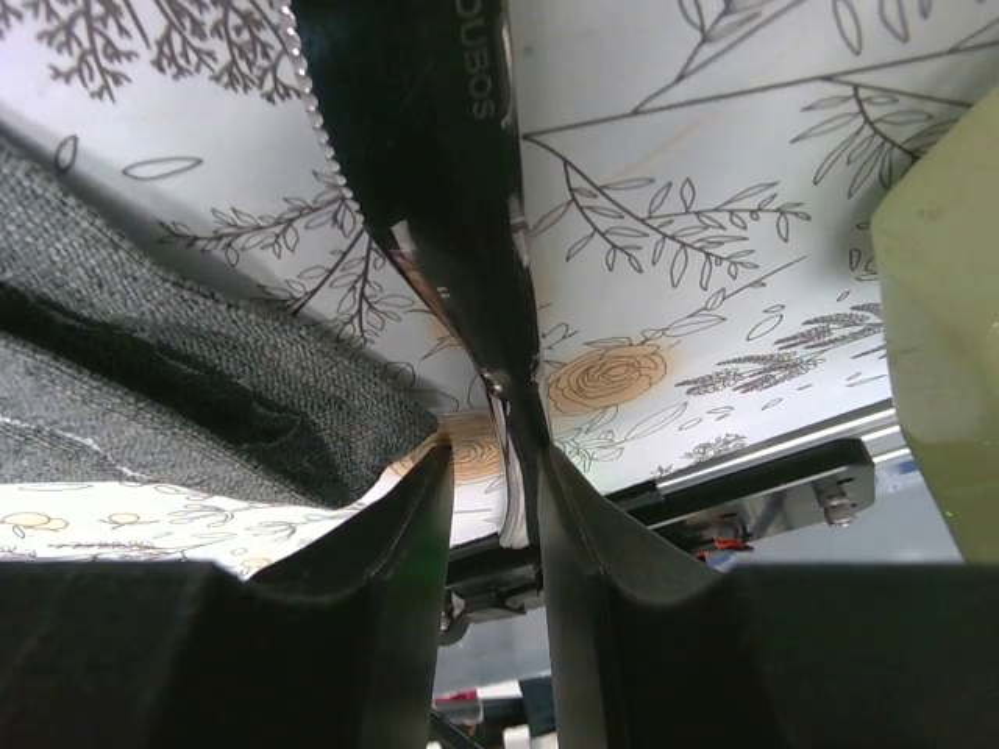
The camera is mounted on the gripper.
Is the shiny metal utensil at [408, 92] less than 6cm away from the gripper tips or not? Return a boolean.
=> false
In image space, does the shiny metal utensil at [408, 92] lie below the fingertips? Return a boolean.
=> False.
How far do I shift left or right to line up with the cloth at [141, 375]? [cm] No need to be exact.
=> 5cm left to line up with the cloth at [141, 375].
